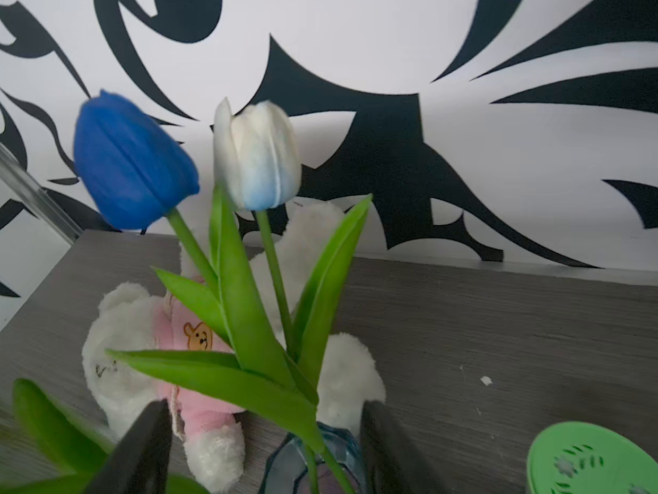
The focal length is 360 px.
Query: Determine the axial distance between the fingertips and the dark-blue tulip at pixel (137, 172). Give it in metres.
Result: 0.039
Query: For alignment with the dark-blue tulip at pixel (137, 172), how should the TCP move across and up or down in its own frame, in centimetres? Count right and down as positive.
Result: [-4.4, -5.0]
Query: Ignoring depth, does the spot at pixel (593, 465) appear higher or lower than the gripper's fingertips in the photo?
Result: lower
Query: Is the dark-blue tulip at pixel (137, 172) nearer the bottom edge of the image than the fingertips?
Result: no
